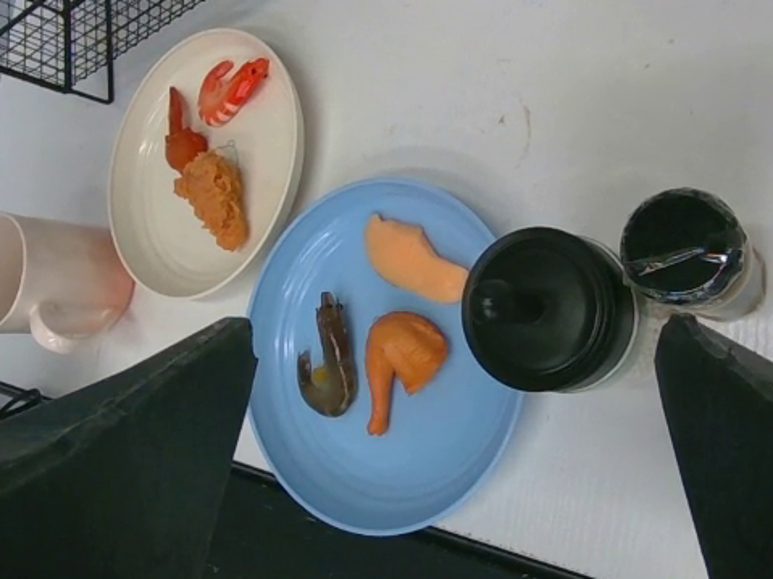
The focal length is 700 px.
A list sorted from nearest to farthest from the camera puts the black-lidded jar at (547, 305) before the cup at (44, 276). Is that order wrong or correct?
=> correct
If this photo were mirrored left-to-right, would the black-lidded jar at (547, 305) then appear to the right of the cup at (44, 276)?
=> no
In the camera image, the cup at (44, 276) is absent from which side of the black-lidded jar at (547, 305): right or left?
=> right
